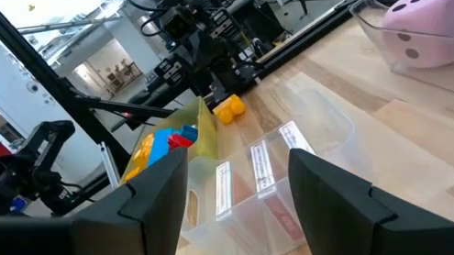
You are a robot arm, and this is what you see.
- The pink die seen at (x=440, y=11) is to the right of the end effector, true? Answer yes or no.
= yes
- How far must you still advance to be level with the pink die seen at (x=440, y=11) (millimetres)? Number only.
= 259
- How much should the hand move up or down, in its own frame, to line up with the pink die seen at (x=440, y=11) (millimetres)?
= up 41
